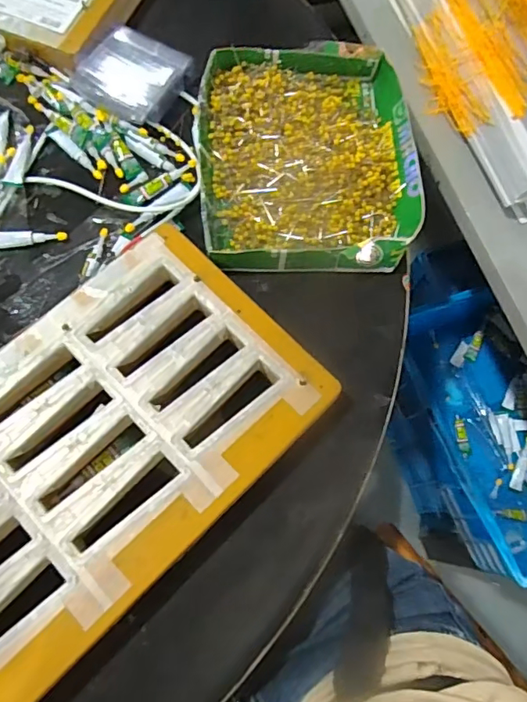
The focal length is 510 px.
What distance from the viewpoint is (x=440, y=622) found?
455 mm

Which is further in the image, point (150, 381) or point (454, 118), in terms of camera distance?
point (454, 118)

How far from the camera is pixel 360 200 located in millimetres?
522

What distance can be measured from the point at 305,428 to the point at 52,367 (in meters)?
0.22

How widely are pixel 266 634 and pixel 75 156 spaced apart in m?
0.51

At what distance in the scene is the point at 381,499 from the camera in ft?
3.80

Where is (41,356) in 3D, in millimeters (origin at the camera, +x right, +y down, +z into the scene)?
(-189, 5, 433)

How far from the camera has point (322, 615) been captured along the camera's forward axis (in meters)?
0.47

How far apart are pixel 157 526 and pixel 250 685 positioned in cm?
17.5

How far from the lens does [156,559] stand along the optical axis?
38.9 cm

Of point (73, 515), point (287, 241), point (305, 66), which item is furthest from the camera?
point (305, 66)

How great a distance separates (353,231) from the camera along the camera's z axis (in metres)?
0.52

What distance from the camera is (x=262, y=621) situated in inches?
16.66

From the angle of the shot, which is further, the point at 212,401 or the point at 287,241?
the point at 287,241

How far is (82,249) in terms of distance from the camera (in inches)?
20.48

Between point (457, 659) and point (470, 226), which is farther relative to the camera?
point (470, 226)

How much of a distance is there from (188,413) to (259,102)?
35.9 centimetres

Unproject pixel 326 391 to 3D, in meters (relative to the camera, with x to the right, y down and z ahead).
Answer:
(0.054, 0.034, 0.434)

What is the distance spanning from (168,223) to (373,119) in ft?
0.91

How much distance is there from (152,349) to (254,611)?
24.0 cm

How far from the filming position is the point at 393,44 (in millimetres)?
628

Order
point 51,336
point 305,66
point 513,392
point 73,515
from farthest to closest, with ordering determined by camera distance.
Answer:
point 513,392, point 305,66, point 51,336, point 73,515

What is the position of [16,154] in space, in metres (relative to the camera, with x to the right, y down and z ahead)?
(-0.266, -0.211, 0.547)
